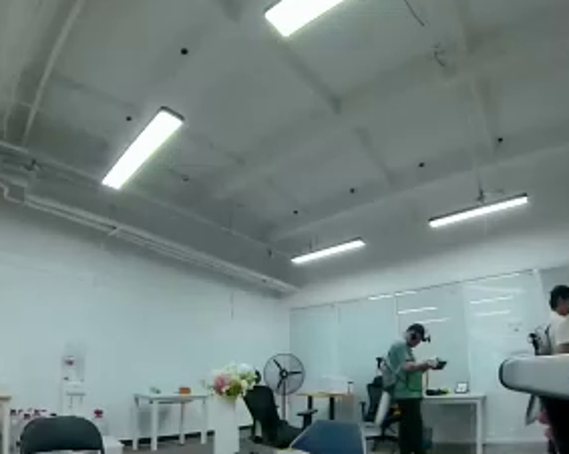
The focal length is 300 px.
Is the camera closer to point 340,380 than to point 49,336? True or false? false
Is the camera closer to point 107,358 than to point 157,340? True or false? true
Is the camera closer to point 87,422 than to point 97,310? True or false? true
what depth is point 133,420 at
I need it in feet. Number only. 9.3
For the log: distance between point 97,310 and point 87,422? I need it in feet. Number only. 7.6
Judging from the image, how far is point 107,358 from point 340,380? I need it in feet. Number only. 10.5
